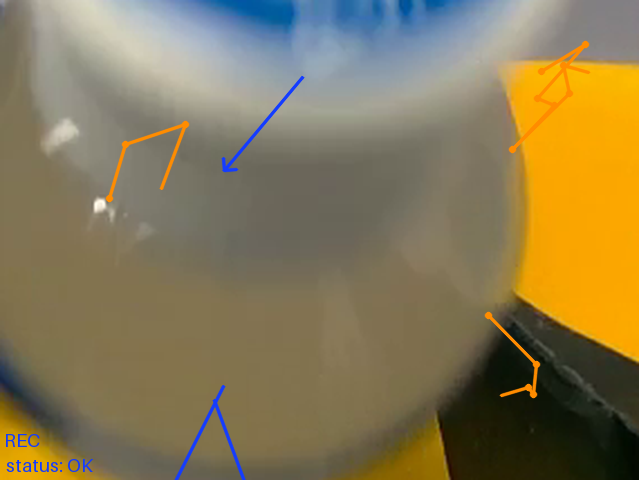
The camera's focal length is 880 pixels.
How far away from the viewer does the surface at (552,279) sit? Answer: roughly 0.270 metres
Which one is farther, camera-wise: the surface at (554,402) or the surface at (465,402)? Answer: the surface at (465,402)
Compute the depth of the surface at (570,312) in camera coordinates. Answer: roughly 0.267 metres
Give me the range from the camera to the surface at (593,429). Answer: roughly 0.084 metres
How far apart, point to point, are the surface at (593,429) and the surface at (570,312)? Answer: roughly 0.189 metres
